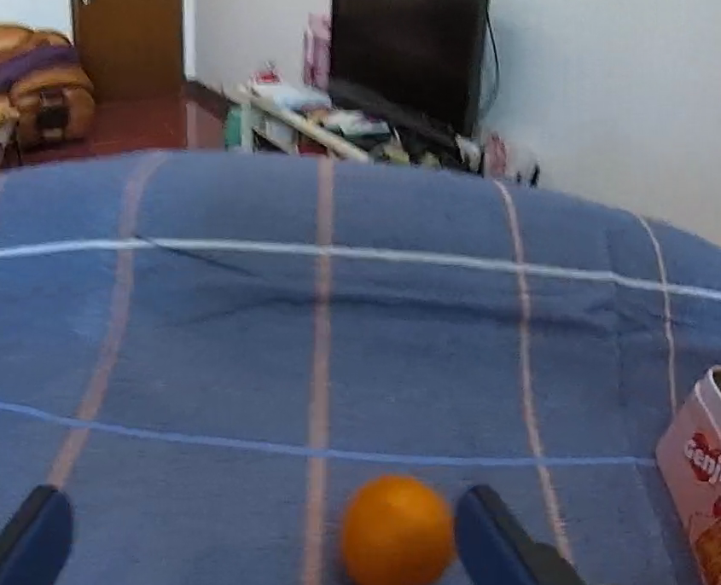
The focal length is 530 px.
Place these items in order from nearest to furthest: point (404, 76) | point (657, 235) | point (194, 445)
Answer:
point (194, 445) < point (657, 235) < point (404, 76)

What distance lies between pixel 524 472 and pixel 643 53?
4.115 feet

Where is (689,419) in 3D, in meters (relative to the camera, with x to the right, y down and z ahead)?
(0.144, 0.048, 0.187)

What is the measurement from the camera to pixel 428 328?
22.3 cm

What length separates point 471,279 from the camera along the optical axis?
0.23m

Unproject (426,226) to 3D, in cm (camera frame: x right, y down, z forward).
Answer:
(3.0, -3.0, 23.6)

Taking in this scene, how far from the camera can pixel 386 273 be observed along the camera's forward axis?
22.6 cm

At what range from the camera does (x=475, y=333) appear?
224 millimetres

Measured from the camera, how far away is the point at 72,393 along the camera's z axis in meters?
0.18

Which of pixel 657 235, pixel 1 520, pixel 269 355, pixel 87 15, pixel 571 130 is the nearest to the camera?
pixel 1 520

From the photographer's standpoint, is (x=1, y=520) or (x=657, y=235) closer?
(x=1, y=520)

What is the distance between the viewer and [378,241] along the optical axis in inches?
9.05

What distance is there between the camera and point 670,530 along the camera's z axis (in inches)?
6.74

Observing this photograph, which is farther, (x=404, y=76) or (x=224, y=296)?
(x=404, y=76)

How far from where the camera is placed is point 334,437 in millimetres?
189

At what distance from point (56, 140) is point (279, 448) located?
10.053 feet

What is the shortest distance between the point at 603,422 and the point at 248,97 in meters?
2.11

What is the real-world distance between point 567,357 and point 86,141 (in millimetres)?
3159

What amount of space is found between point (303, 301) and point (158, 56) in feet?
13.65

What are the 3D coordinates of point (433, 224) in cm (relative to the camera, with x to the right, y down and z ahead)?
(3.4, -3.1, 23.7)

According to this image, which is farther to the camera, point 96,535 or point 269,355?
point 269,355

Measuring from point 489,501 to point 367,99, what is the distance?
1.83 meters

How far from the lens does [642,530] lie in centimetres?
16.9
